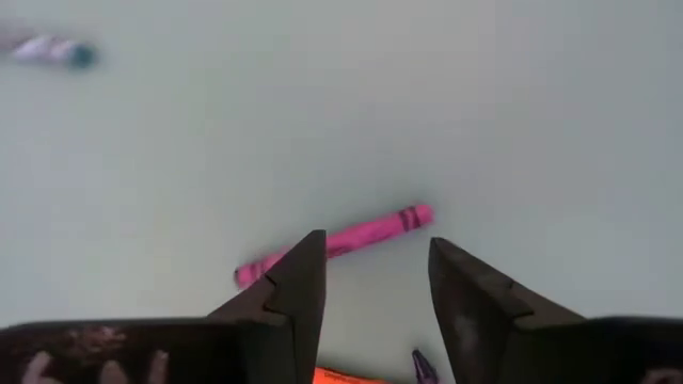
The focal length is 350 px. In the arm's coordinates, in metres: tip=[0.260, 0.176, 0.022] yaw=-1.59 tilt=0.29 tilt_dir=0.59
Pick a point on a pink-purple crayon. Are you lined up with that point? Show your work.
Pink-purple crayon: at (333, 244)
Where the gripper would land: (380, 242)
Gap right in the image ~ -0.017 m
Gap up in the image ~ -0.001 m
Image right, in the arm's axes = (cos(yaw), sin(yaw)) = (cos(-1.59), sin(-1.59)) = (-0.019, -1.000)
Image up, in the arm's axes = (-sin(yaw), cos(yaw)) = (1.000, -0.019)
Move = gap right * image right + gap up * image up = -0.017 * (-0.019, -1.000) + (-0.001) * (1.000, -0.019) = (-0.001, 0.017) m
Goal = tip + move = (0.260, 0.176) + (-0.001, 0.017) = (0.259, 0.193) m
Length of the move = sqrt((-0.001)**2 + 0.017**2) = 0.017 m
Lined up (within 0.02 m)? 0.017 < 0.02, so yes
